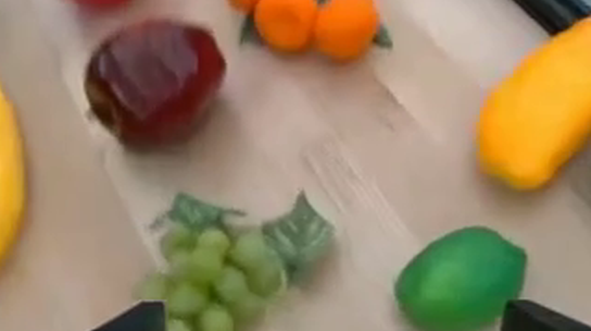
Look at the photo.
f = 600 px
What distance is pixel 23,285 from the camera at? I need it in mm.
Approximately 359 millimeters.
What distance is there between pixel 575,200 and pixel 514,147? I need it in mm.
Roughly 57 millimeters in a straight line.
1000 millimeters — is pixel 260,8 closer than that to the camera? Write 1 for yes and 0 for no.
1
